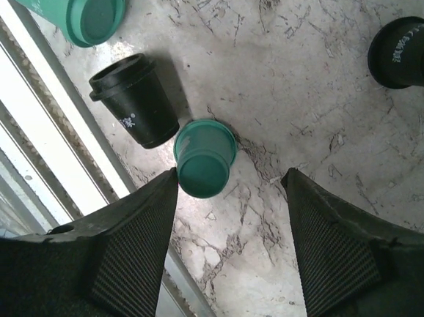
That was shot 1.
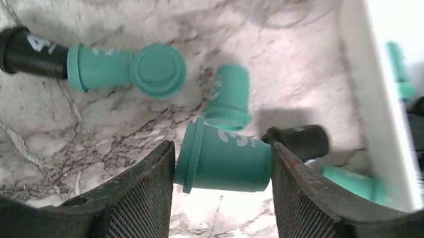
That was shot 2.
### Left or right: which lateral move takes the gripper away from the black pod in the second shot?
right

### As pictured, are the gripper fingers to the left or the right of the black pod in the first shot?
left

